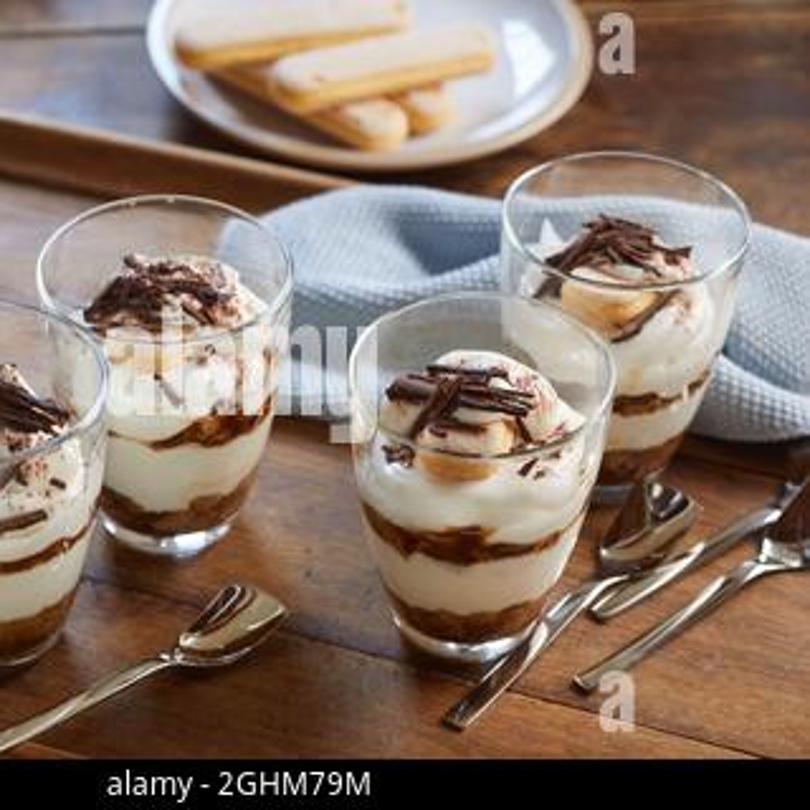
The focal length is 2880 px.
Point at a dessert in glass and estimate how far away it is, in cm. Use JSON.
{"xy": [474, 461], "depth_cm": 78.0}
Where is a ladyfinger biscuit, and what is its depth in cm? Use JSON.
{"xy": [378, 67], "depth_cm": 105.6}
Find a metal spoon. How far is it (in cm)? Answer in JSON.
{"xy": [191, 649], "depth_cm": 82.7}
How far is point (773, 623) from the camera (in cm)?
84.4
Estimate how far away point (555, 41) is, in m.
1.11
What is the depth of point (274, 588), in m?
0.86
